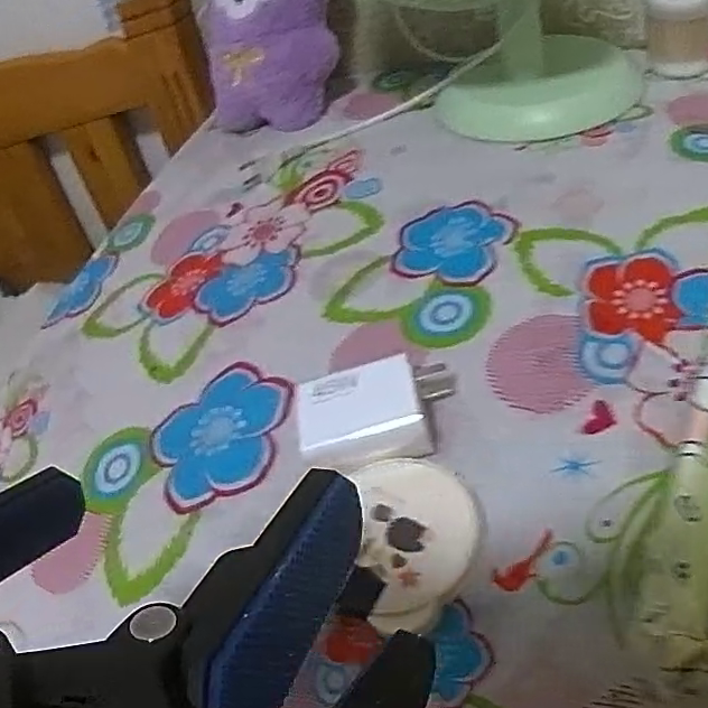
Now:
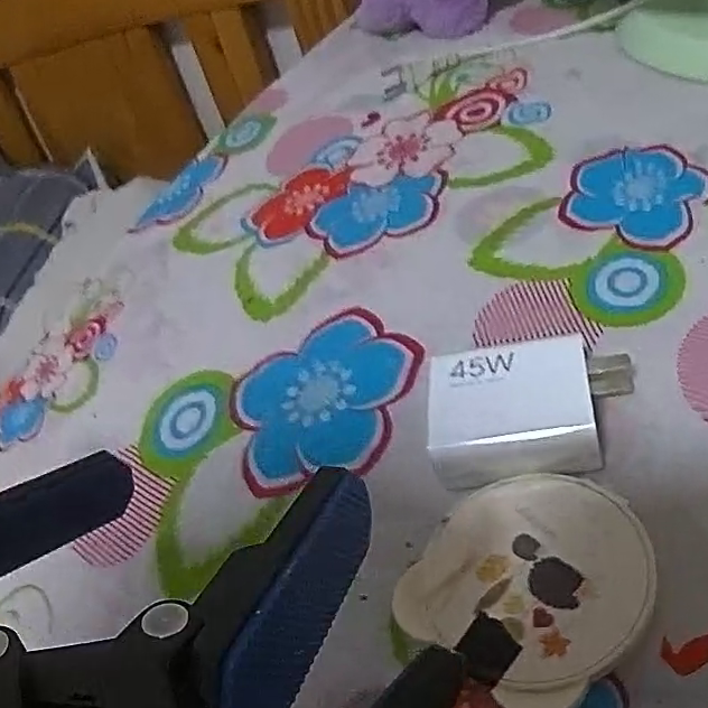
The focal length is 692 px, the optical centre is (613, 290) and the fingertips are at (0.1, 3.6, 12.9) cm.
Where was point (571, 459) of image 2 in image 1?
[409, 447]
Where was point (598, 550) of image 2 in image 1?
[435, 507]
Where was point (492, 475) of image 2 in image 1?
[352, 466]
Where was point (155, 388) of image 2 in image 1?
[85, 448]
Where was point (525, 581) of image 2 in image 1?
[384, 537]
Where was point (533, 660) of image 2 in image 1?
[395, 591]
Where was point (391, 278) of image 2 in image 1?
[264, 335]
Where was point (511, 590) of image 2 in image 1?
[374, 545]
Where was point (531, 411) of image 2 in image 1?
[373, 413]
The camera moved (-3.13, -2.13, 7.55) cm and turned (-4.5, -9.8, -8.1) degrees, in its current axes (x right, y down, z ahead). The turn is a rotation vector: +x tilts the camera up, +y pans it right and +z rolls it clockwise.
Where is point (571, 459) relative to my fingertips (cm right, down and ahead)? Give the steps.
Match in image 1: (409, 447)
Lens distortion: small
Corrected for the turn = (409, 447) rotated by (4.5, 9.8, 8.1) degrees = (519, 366)
Disparity in y = 366 - 459 = -93 px
Pixels from centre = 366 - 290 = 76 px
Depth = (focal length · move down - pixels from centre · move ahead) / disparity = (692 · (-2.13) - 76 · 7.55) / (-93) = (-1473.96 - 573.8) / (-93) = -2047.76 / (-93) = 22.0 cm
Right of the camera ≈ -1.3 cm
Down from the camera ≈ 5.5 cm
Offset = (right, down, depth) - fingertips = (-1.3, 5.5, 22.0) - (0.1, 3.6, 12.9) = (-1.4, 1.9, 9.1) cm
If I closed now, would that point be between the fingertips? no
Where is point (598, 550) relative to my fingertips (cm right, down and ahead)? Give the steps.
Match in image 1: (435, 507)
Lens distortion: noticeable, but triangulation still works here
Corrected for the turn = (435, 507) rotated by (4.5, 9.8, 8.1) degrees = (536, 425)
Disparity in y = 425 - 550 = -125 px
Pixels from centre = 425 - 290 = 135 px
Depth = (focal length · move down - pixels from centre · move ahead) / disparity = (692 · (-2.13) - 135 · 7.55) / (-125) = (-1473.96 - 1019.25) / (-125) = -2493.21 / (-125) = 19.9 cm
Right of the camera ≈ -0.4 cm
Down from the camera ≈ 7.9 cm
Offset = (right, down, depth) - fingertips = (-0.4, 7.9, 19.9) - (0.1, 3.6, 12.9) = (-0.5, 4.3, 7.0) cm
If I closed now, would that point be between the fingertips? no
